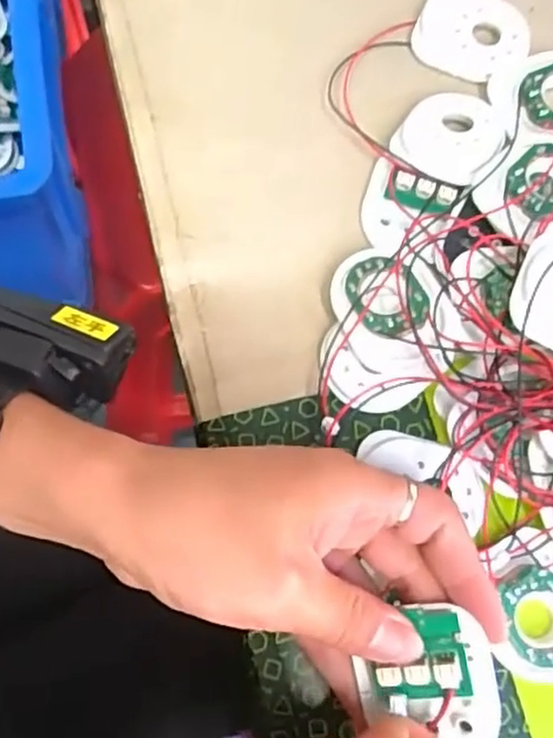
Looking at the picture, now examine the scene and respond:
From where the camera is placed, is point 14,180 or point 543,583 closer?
point 543,583

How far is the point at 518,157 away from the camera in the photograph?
325 mm

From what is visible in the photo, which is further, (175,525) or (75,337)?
(75,337)

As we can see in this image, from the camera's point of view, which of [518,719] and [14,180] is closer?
[518,719]

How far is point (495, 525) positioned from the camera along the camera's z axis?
0.982 ft

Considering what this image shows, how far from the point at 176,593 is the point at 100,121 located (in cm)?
52.4

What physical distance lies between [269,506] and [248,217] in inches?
6.34

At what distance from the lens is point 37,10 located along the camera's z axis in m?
0.45

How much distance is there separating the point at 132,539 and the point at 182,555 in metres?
0.02

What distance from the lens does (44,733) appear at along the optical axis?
359 millimetres

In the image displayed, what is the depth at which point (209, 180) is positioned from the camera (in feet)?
1.12

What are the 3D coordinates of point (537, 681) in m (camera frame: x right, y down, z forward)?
(0.104, 0.125, 0.285)

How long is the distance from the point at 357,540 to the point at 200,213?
0.17m

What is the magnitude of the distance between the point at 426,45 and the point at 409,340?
167 mm

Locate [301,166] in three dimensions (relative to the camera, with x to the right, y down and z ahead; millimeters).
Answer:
(12, -99, 342)

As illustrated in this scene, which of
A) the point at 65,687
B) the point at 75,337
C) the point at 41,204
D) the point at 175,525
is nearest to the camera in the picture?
the point at 175,525

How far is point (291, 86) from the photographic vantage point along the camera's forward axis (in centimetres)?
35.1

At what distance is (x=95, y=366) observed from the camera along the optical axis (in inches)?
10.41

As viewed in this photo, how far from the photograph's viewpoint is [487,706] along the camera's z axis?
248 mm

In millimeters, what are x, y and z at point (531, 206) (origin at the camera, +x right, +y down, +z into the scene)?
(112, -72, 316)

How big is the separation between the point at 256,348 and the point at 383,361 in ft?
0.19

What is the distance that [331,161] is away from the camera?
0.34 metres

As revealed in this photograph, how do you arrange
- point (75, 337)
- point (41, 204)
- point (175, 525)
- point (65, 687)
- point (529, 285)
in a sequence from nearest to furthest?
point (175, 525)
point (75, 337)
point (529, 285)
point (65, 687)
point (41, 204)
